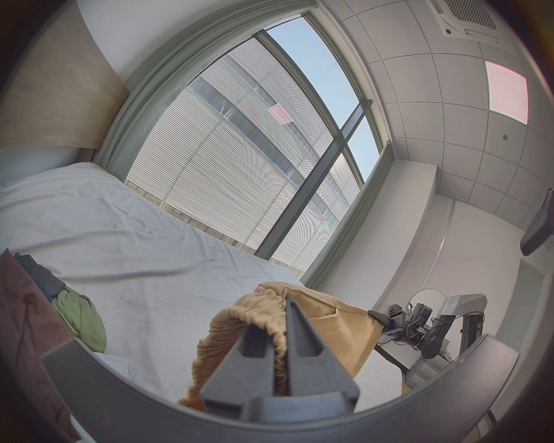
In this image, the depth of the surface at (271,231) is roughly one hundred fifty-six centimetres.
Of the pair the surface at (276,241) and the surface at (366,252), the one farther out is the surface at (366,252).
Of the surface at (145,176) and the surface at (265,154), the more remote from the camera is the surface at (265,154).
